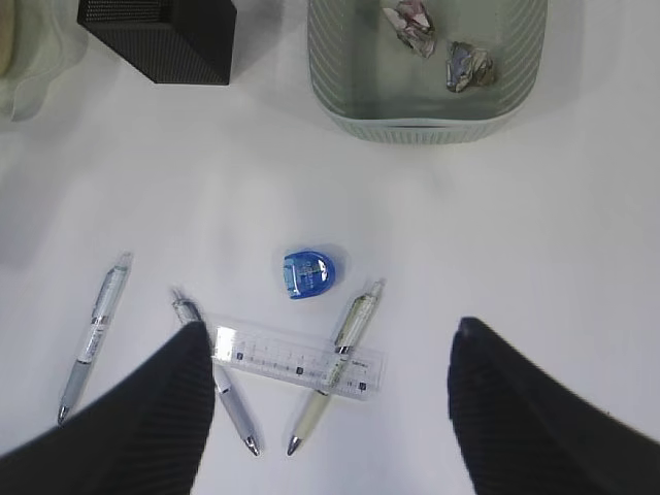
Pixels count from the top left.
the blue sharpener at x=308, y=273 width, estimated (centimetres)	4.3
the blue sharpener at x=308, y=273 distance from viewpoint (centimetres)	39.9
